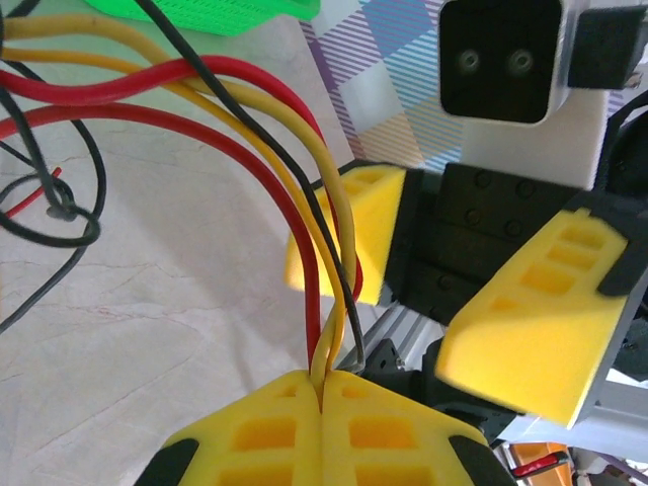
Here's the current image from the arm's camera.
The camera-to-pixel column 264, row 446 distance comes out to 7 cm.
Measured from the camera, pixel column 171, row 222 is 30 cm away.
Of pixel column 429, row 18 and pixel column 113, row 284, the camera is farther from pixel column 429, row 18.
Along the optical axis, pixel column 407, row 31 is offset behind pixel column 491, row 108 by 47 cm.
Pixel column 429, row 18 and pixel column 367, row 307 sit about 43 cm from each other.
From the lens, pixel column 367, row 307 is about 50 cm away.
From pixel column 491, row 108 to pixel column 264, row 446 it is 12 cm.
